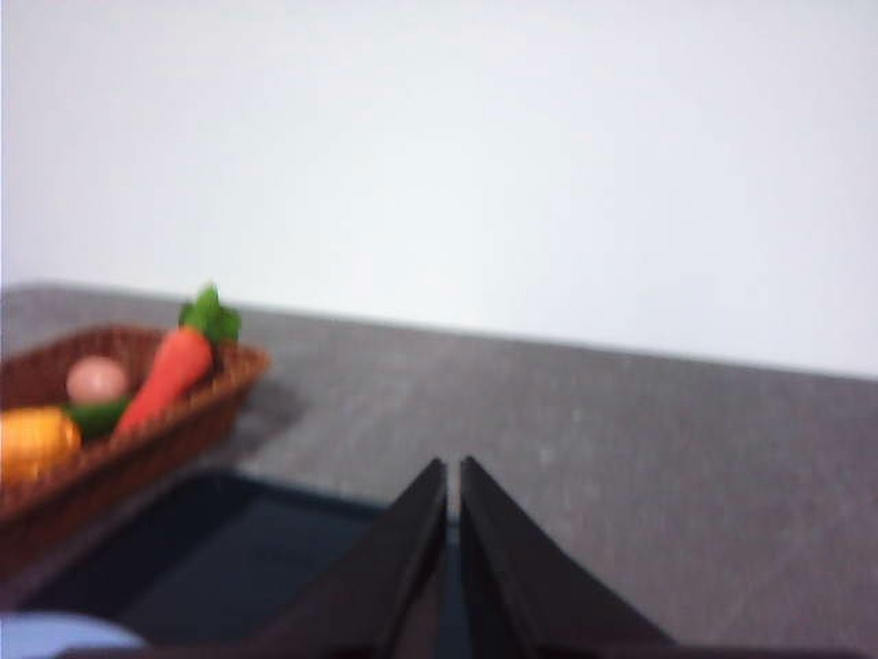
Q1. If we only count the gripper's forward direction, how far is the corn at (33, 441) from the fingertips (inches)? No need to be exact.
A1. It's 10 inches.

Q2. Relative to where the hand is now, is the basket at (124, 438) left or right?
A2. I'm going with left.

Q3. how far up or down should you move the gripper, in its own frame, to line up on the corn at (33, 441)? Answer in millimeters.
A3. The up/down move of the end effector in its own frame that lines it up with the corn at (33, 441) is 145 millimeters down.

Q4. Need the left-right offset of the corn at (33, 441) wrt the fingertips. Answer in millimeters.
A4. That's 274 millimeters left.

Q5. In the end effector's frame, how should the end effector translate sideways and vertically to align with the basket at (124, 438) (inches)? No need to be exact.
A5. Move the gripper 8 inches left and 5 inches down.

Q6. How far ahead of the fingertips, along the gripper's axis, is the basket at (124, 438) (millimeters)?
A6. Approximately 233 millimeters.

